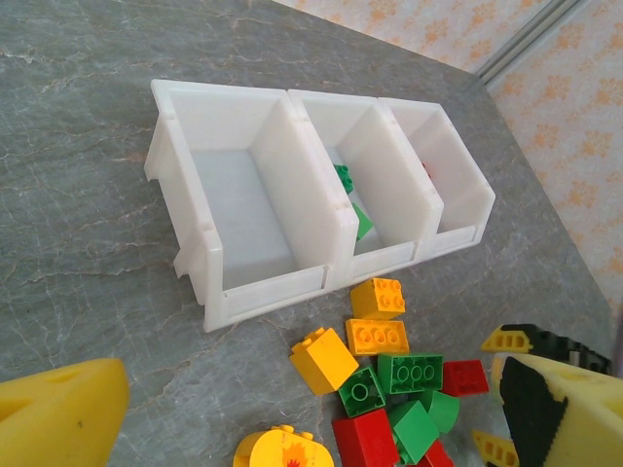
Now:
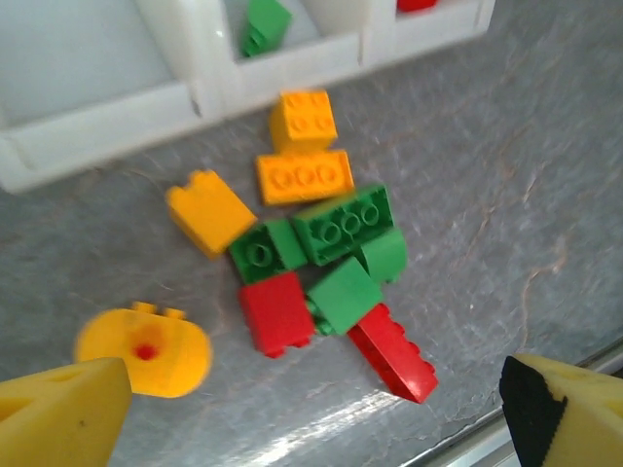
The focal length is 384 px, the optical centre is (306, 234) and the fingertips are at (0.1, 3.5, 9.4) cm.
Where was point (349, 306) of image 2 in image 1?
[419, 441]
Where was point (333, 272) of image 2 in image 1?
[407, 412]
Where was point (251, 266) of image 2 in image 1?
[353, 400]
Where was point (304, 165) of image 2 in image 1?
[376, 328]
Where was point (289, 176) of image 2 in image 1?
[368, 335]
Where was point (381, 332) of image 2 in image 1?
[439, 462]
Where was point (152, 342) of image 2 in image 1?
[298, 460]
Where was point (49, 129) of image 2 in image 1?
[247, 291]
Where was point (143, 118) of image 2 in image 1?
[295, 286]
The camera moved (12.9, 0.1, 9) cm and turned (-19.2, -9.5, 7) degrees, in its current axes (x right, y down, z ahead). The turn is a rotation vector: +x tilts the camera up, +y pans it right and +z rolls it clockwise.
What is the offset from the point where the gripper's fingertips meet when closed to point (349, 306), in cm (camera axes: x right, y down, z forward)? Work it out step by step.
Match in image 1: (419, 441)
Lens distortion: small
With the camera's turn undone = (419, 441) rotated by (19.2, 9.5, -7) degrees = (492, 286)
Shift in x = 492 − 349 = 143 px
Pixels from centre = 492 − 306 = 186 px
Depth = (focal length × move right − pixels from centre × move ahead) / shift = (384 × 12.9 − 186 × 9) / 143 = (4953.6 − 1674) / 143 = 3279.6 / 143 = 22.9 cm
Right of the camera = (x − centre x) × depth / focal length = (349 − 306) × 22.9 / 384 = 2.6 cm
Down from the camera = (y − centre y) × depth / focal length = (306 − 234) × 22.9 / 384 = 4.3 cm
From the fingertips = (right, down, depth) − fingertips = (2.6, 4.3, 22.9) − (0.1, 3.5, 9.4) = (2.5, 0.8, 13.5) cm
If I closed now, would that point be between the fingertips? no
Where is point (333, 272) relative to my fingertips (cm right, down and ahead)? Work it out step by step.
Match in image 1: (407, 412)
Lens distortion: small
With the camera's turn undone = (407, 412) rotated by (19.2, 9.5, -7) degrees = (480, 262)
Shift in x = 480 − 333 = 147 px
Pixels from centre = 480 − 306 = 174 px
Depth = (focal length × move right − pixels from centre × move ahead) / shift = (384 × 12.9 − 174 × 9) / 147 = (4953.6 − 1566) / 147 = 3387.6 / 147 = 23.0 cm
Right of the camera = (x − centre x) × depth / focal length = (333 − 306) × 23.0 / 384 = 1.6 cm
Down from the camera = (y − centre y) × depth / focal length = (272 − 234) × 23.0 / 384 = 2.3 cm
From the fingertips = (right, down, depth) − fingertips = (1.6, 2.3, 23.0) − (0.1, 3.5, 9.4) = (1.5, -1.2, 13.6) cm
If I closed now, would that point be between the fingertips? no
